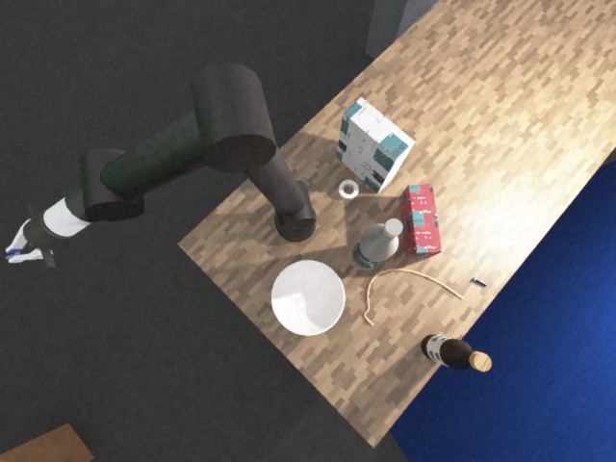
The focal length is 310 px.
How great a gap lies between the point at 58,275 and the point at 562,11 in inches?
92.33

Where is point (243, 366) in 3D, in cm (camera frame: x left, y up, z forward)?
(29.7, -62.7, 145.0)

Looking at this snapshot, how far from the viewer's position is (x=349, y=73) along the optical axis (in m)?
1.833

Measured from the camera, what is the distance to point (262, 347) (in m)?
1.469

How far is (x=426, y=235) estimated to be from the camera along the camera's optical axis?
2.449ft

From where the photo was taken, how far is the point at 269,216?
2.826 feet

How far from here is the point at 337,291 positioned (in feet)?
2.564

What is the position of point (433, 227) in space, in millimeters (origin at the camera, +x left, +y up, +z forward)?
(-301, 8, 751)

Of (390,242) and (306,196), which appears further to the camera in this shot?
(306,196)

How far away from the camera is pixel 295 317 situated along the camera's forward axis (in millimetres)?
783

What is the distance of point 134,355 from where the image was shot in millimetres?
1468

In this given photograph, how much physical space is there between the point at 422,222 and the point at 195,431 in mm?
1350

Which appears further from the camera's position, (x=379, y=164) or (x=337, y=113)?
(x=337, y=113)

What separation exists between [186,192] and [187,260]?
0.363 meters

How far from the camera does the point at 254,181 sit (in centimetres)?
48.3

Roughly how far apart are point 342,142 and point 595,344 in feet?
2.745

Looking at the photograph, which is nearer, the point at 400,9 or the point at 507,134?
the point at 507,134
